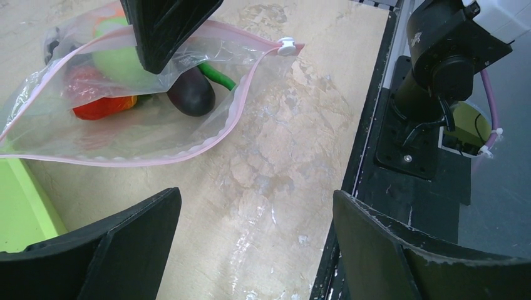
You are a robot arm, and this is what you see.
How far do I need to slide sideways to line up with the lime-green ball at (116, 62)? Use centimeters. 10.1 centimeters left.
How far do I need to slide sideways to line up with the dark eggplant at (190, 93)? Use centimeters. 8.1 centimeters left.
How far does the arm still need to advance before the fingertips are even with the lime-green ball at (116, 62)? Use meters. 0.093 meters forward.
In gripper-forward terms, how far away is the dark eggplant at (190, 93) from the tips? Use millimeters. About 171 millimeters.
